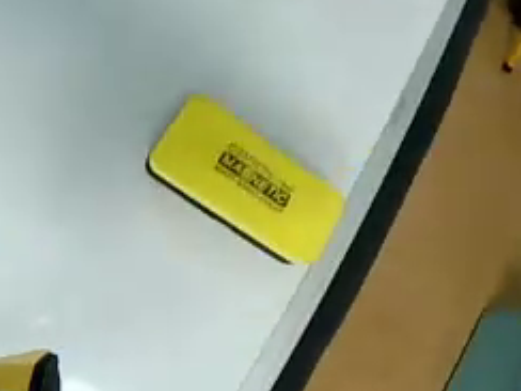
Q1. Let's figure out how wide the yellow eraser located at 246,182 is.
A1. 5.1 centimeters.

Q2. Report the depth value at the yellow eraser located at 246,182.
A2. 24.0 centimeters.

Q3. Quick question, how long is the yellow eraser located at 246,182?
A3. 11.0 centimeters.

